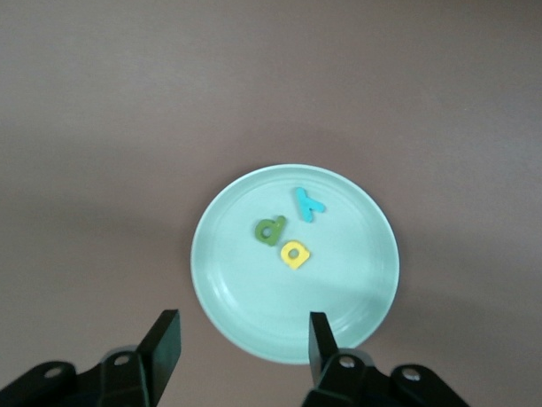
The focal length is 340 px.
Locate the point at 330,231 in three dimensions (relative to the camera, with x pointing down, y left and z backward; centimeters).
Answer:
(2.8, -5.9, -34.2)

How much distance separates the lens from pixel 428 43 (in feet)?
1.009

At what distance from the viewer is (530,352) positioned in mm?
339

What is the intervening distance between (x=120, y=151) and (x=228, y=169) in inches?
4.66

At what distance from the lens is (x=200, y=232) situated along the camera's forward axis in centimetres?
33.7

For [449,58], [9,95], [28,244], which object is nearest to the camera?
[449,58]

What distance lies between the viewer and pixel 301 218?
344mm

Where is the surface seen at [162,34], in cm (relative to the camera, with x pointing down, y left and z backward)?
(-16.6, 10.7, -33.4)

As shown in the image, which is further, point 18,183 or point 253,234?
point 18,183

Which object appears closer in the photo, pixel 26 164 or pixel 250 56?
pixel 250 56

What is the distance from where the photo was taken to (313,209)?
338 mm

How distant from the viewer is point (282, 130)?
13.20 inches

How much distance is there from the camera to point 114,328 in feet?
1.286

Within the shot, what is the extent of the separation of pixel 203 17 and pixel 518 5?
28.1 centimetres

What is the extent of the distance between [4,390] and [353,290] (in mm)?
297

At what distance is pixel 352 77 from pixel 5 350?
1.673 feet

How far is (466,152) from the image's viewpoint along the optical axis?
318 mm

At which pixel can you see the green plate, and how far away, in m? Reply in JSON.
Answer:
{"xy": [345, 317], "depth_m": 0.349}
